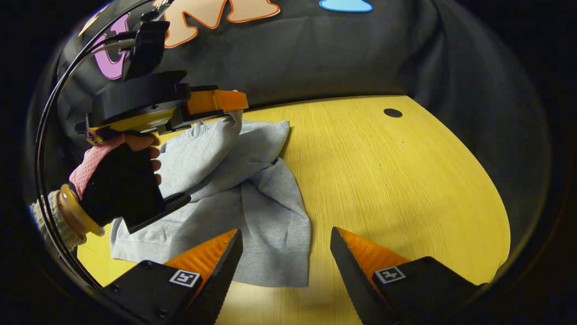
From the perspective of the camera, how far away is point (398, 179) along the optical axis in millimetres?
254

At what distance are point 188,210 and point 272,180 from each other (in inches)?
6.33

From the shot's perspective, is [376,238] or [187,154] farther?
[187,154]

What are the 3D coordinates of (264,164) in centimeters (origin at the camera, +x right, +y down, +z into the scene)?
(-3.8, 0.3, 27.6)

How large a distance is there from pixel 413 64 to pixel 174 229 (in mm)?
853

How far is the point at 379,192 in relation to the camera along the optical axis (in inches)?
9.62

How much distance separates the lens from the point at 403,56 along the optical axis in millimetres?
399

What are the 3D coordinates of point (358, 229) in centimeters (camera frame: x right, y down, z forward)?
(9.4, 10.2, 20.7)

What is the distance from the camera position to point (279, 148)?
0.33m

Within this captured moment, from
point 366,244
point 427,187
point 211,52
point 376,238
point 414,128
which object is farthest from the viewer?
point 211,52

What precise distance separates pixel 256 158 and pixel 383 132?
0.929 ft

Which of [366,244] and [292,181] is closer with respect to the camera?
[366,244]

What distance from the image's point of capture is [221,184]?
27.2 centimetres

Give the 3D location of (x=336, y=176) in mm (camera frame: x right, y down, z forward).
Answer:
(79, 27, 284)

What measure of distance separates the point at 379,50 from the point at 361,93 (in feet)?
0.62

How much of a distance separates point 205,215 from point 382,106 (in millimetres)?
530

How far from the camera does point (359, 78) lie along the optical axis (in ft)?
1.53

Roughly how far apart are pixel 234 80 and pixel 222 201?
0.41 m

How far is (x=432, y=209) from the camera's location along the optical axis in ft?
0.64

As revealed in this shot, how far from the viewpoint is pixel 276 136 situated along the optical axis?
0.35m

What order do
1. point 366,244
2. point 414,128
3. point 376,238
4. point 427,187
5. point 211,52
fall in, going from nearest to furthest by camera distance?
point 366,244, point 376,238, point 427,187, point 414,128, point 211,52

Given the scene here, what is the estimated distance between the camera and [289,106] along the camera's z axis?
50.9cm
